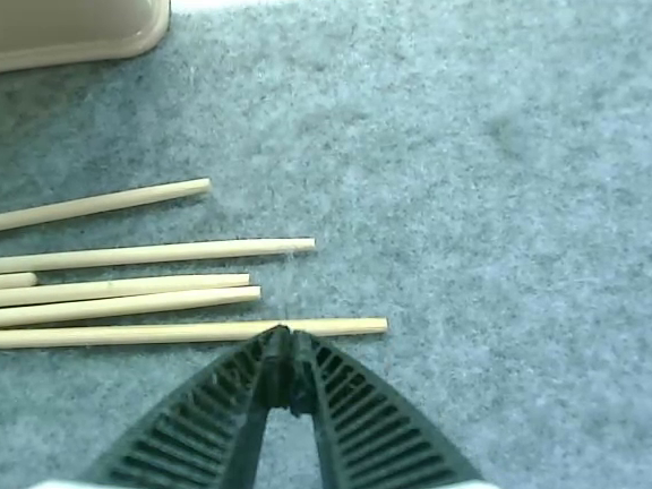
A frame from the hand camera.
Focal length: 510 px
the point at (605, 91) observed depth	7.7 inches
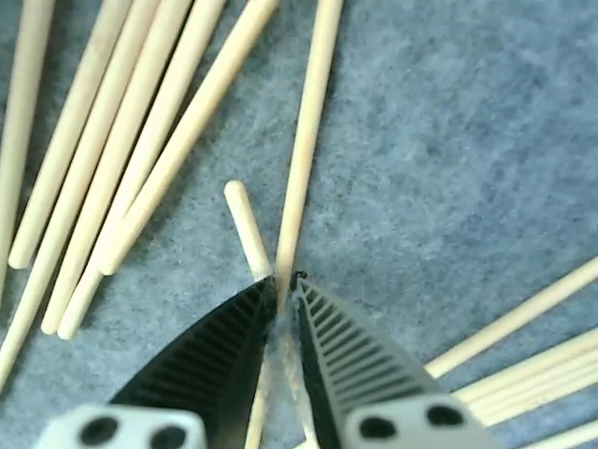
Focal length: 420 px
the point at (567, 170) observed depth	4.6 inches
